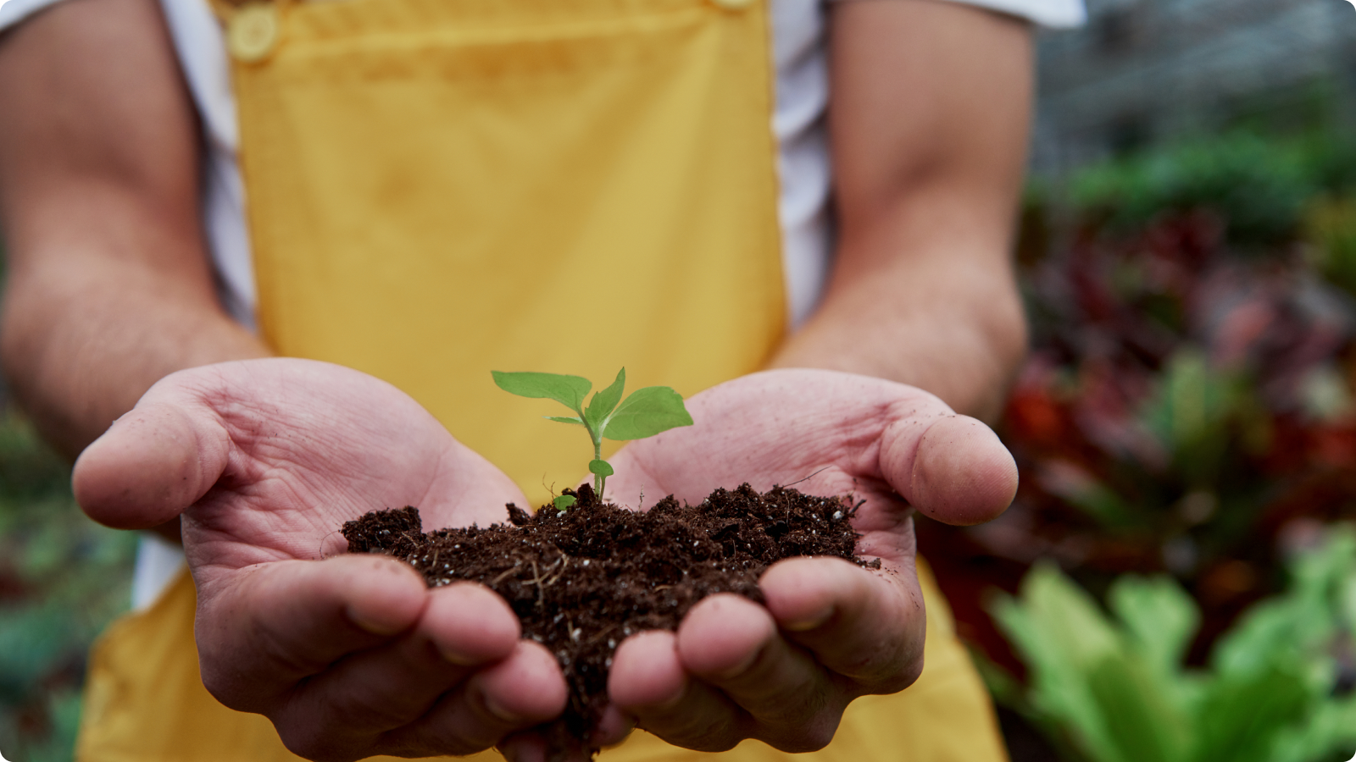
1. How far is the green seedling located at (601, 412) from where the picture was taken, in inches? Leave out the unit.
10.7
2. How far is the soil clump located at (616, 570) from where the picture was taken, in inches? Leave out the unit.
9.6
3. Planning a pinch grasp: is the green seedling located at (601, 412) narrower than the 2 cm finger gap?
no
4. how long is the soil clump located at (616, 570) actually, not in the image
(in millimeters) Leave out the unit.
115
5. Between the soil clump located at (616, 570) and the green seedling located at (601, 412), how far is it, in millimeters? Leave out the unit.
44
